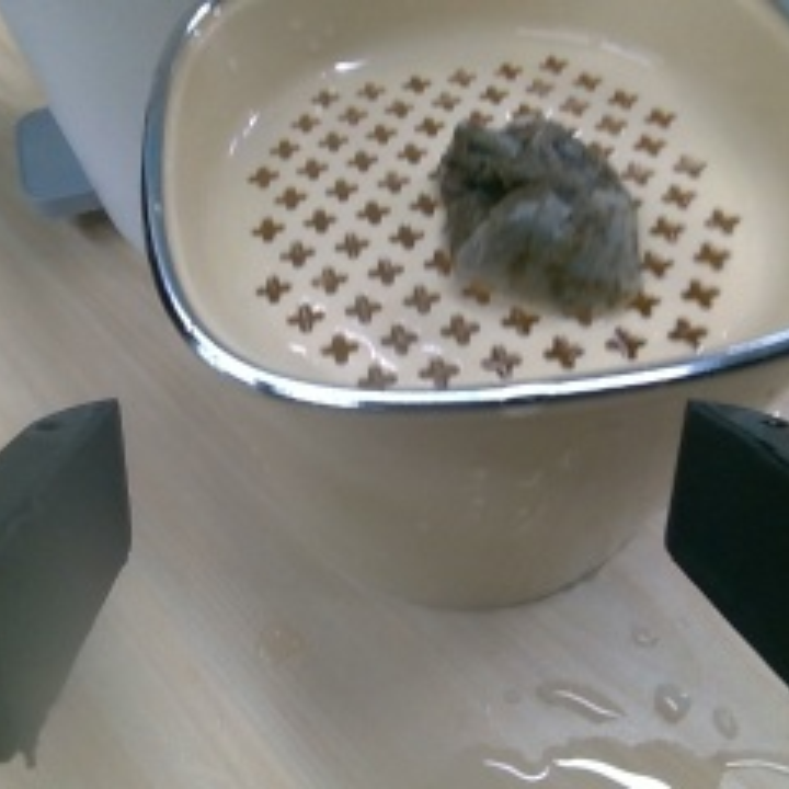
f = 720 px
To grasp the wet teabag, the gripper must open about 3.8 centimetres.
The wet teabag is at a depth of 14.6 centimetres.
